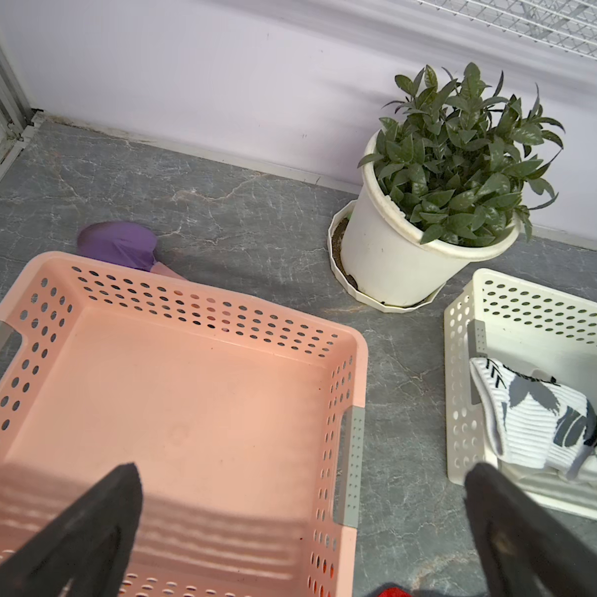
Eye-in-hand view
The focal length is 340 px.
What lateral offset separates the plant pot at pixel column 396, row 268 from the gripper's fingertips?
10.6 centimeters right
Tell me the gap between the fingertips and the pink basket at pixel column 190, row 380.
Approximately 26.8 centimeters
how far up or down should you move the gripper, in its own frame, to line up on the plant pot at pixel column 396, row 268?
4.9 centimeters down
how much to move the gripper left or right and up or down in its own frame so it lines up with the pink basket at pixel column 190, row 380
10.6 centimeters left / 13.8 centimeters down
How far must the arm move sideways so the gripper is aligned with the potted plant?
14.5 centimeters right
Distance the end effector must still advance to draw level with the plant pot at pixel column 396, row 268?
Approximately 26.4 centimeters
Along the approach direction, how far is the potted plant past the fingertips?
Approximately 27.1 centimeters
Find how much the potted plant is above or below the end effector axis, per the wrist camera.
4.7 centimeters up
